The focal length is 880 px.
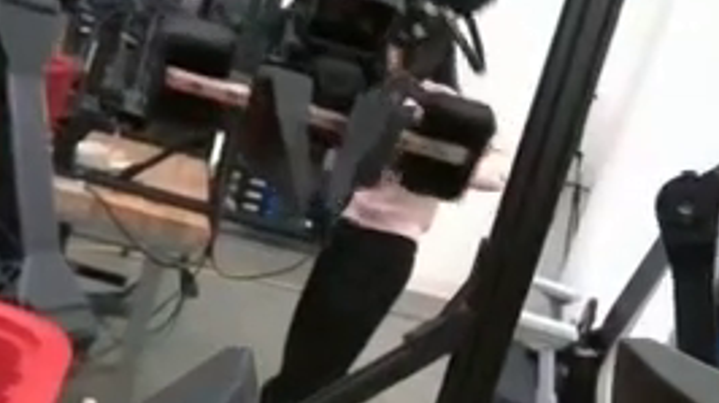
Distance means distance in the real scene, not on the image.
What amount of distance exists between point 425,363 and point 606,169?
4.525 meters

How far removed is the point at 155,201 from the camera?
1997mm

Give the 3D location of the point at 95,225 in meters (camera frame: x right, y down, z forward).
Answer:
(-0.574, 0.054, 1.911)

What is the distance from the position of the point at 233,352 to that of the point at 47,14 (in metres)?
0.644

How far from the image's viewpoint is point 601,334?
2597 millimetres

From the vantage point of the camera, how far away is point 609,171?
16.408 feet

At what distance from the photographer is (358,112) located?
1.578 ft

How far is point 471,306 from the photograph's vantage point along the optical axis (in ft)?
2.359

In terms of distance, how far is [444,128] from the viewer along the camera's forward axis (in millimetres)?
497

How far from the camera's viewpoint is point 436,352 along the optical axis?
2.350 feet

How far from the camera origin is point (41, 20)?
0.679 meters

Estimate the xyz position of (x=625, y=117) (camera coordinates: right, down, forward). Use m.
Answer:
(1.510, -0.472, 4.968)

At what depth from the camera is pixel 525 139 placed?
28.45 inches

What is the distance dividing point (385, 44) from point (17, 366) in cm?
26.9

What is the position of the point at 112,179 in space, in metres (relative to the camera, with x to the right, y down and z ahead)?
(-0.567, -0.048, 2.014)
